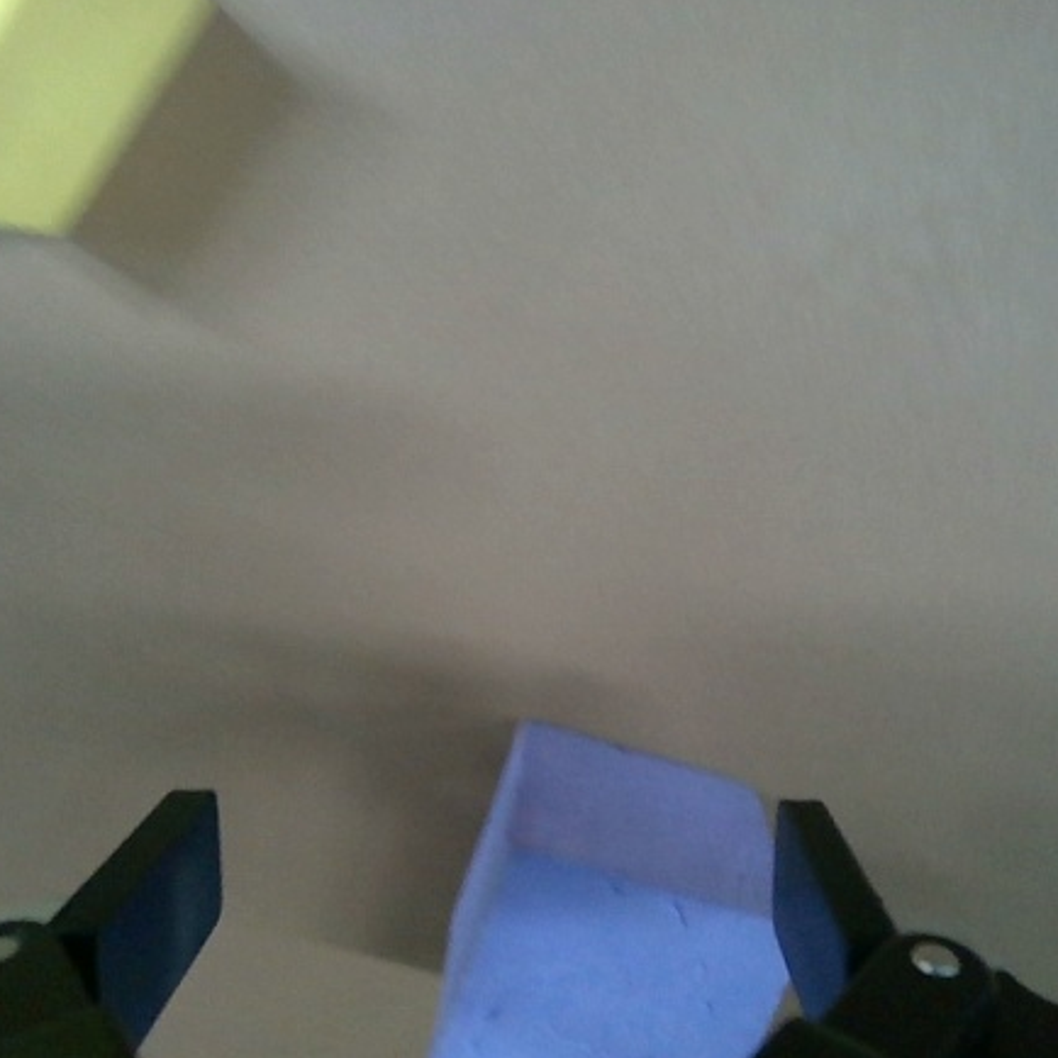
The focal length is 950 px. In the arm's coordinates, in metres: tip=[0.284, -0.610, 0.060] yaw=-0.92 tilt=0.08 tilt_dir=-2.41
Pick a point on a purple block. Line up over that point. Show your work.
Purple block: at (613, 920)
Where the gripper would land: (515, 692)
Offset right in the image: about 0.020 m
Offset up in the image: about -0.024 m
Image right, in the arm's axes = (cos(yaw), sin(yaw)) = (cos(-0.92), sin(-0.92)) = (0.606, -0.796)
Image up, in the arm's axes = (-sin(yaw), cos(yaw)) = (0.796, 0.606)
Move = offset right * image right + offset up * image up = 0.020 * (0.606, -0.796) + (-0.024) * (0.796, 0.606) = (-0.007, -0.030) m
Goal = tip + move = (0.284, -0.610) + (-0.007, -0.030) = (0.277, -0.640) m
Length of the move = sqrt((-0.007)^2 + (-0.030)^2) = 0.031 m
Lined up to begin with (within 0.02 m)? 0.031 >= 0.02, so no
